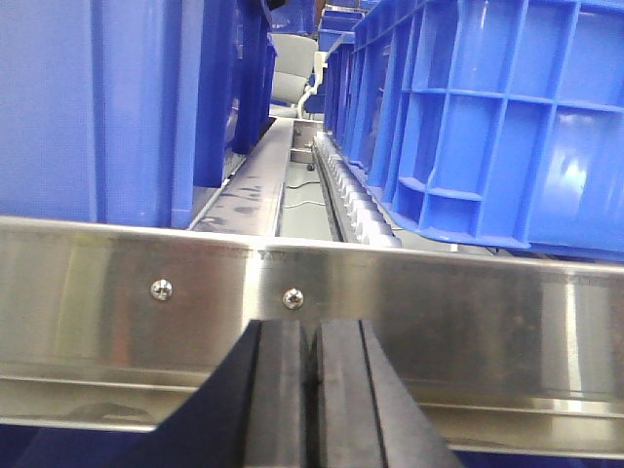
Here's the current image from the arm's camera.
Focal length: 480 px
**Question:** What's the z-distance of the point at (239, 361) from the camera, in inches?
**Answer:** 3.6in

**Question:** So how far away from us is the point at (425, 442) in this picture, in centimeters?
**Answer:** 7.2cm

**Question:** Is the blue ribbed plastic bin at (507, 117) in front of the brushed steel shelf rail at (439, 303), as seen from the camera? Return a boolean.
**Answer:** false

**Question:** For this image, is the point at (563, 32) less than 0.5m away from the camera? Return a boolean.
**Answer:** true

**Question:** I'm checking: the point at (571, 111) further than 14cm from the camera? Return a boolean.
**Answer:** true

